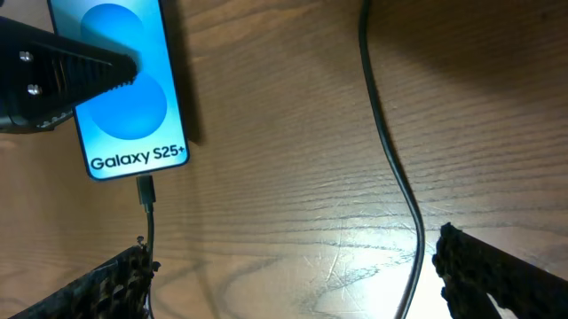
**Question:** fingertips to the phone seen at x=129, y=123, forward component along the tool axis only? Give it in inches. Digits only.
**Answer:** 5.3

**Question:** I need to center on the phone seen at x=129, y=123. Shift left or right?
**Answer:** left

